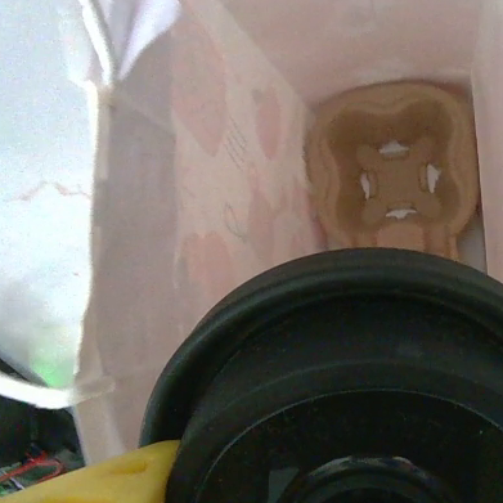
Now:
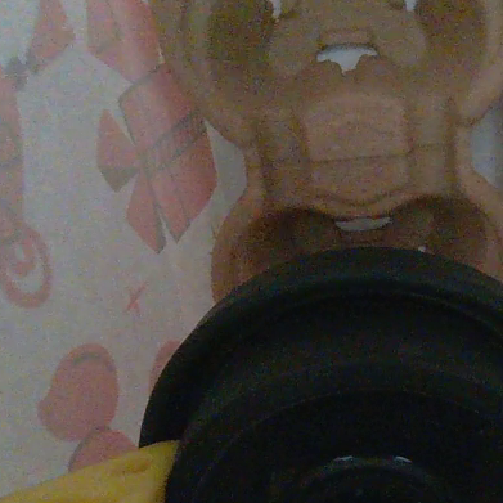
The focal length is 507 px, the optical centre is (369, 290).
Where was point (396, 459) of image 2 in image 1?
moved
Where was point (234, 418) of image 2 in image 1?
on the gripper
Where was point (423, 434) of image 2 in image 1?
moved
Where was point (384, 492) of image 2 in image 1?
moved
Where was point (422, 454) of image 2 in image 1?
moved
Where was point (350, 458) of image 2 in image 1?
moved
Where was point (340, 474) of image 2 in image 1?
moved
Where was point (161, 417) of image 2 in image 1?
on the gripper
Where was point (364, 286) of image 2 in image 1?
moved
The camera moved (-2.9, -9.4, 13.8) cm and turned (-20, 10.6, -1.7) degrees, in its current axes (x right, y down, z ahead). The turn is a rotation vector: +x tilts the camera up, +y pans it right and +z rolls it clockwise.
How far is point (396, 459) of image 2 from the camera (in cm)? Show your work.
Match in image 1: it moved, so can't triangulate
Depth by eye: about 7.3 cm
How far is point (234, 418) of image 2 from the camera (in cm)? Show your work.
Match in image 1: it moves with the camera, so can't triangulate
Depth by eye: about 7.0 cm
